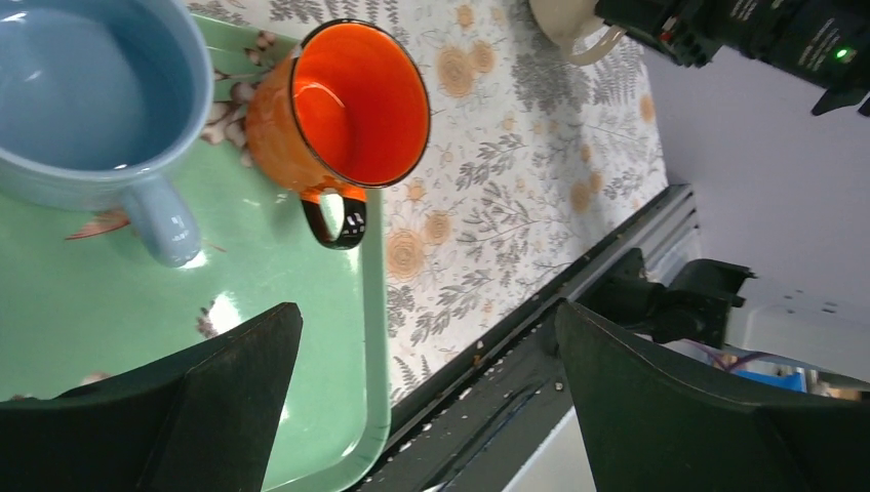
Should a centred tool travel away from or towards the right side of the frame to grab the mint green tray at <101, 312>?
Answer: Away from.
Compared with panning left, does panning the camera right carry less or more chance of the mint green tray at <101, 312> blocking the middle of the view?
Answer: Less.
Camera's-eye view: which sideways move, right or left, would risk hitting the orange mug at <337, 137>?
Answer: Left.
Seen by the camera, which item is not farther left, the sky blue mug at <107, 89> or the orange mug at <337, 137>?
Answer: The orange mug.
